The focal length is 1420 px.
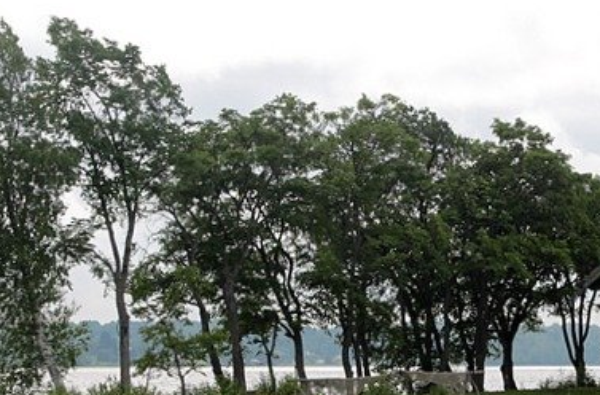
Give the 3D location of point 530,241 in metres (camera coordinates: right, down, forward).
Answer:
(10.60, 2.00, 64.48)

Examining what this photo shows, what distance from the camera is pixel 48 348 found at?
62.2 metres

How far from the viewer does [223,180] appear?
205 feet

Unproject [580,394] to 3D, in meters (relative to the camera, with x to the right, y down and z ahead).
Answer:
(11.97, 8.41, 59.68)

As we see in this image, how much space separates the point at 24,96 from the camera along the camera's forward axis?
2439 inches

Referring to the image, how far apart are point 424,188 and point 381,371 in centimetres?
1015

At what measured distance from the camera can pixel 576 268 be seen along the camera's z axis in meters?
68.0

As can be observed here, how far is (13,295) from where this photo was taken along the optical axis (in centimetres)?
6170

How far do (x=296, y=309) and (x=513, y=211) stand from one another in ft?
36.7

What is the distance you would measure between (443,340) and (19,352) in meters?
21.3

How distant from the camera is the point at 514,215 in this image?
6625 cm

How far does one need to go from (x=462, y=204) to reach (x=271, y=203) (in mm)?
9137

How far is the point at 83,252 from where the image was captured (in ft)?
208

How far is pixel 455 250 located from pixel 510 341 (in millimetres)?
8700

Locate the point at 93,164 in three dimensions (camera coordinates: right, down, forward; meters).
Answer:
(-9.05, -1.42, 63.06)

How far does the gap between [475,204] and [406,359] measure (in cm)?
998

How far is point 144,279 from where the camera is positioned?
201 ft

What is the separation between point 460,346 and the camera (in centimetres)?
7373
